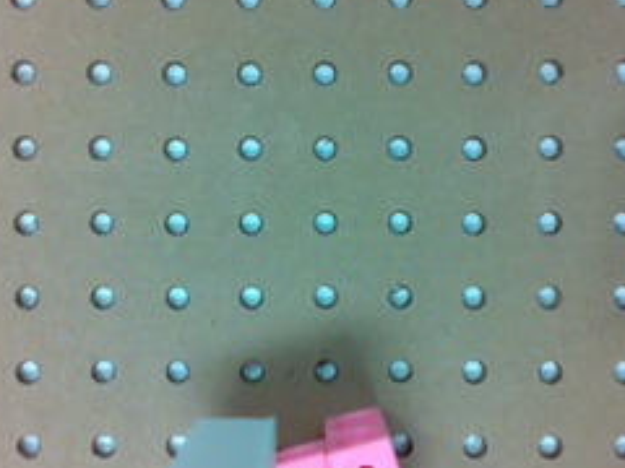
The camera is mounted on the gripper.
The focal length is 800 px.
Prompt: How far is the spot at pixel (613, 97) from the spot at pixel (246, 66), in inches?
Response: 4.9

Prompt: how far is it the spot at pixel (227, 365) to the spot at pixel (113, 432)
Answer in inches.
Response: 1.8

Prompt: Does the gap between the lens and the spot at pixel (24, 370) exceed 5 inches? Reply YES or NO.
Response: YES.

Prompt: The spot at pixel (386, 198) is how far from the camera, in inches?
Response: 10.6

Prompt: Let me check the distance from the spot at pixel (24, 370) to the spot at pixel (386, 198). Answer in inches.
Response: 5.3

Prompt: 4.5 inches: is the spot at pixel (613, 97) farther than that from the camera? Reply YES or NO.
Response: YES.

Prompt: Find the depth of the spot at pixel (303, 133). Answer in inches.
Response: 10.6

